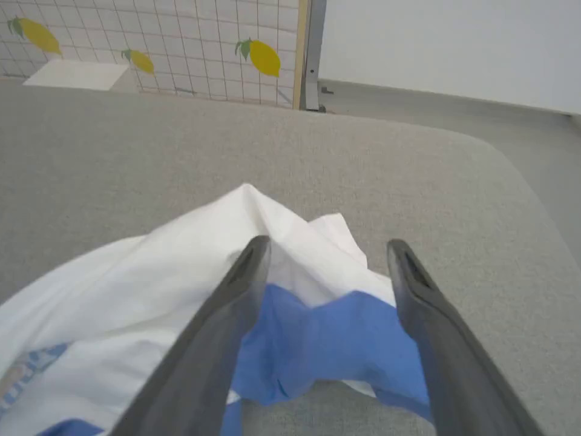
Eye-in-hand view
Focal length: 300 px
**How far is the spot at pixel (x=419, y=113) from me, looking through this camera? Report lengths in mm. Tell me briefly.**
In this image, the depth of the spot at pixel (x=419, y=113) is roughly 1049 mm.

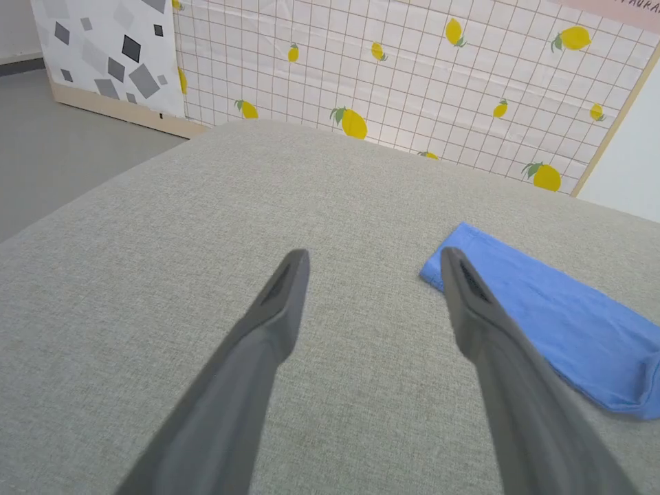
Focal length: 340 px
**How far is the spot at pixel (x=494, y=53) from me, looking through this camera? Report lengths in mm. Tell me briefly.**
In this image, the depth of the spot at pixel (x=494, y=53) is roughly 787 mm.

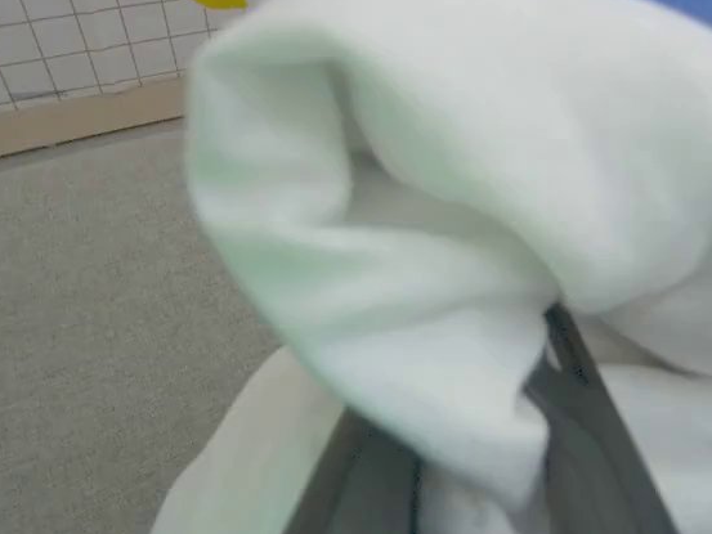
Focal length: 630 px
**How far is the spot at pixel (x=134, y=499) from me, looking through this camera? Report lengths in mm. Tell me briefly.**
In this image, the depth of the spot at pixel (x=134, y=499) is roughly 252 mm.

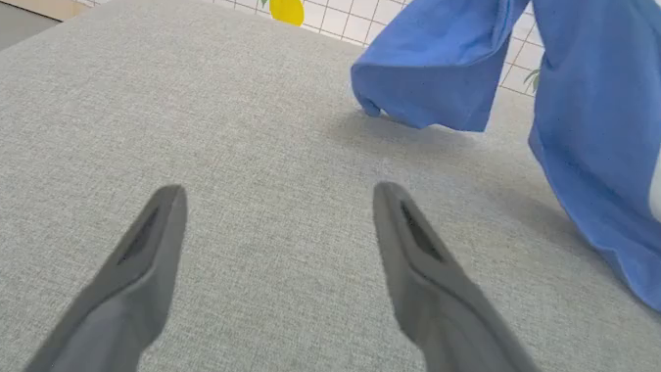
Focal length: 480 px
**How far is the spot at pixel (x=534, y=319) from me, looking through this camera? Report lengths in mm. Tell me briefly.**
In this image, the depth of the spot at pixel (x=534, y=319) is roughly 273 mm.

